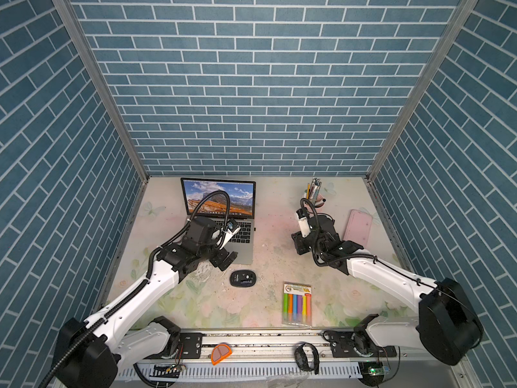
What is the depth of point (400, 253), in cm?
101.8
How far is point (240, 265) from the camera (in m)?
0.929
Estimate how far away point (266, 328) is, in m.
0.798
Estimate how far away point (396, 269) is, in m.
0.520
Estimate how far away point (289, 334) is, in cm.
78.8
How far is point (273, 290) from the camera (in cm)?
87.2
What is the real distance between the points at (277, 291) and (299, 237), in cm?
23.9
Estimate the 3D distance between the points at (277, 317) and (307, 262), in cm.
24.1
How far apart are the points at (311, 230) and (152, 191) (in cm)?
84.0
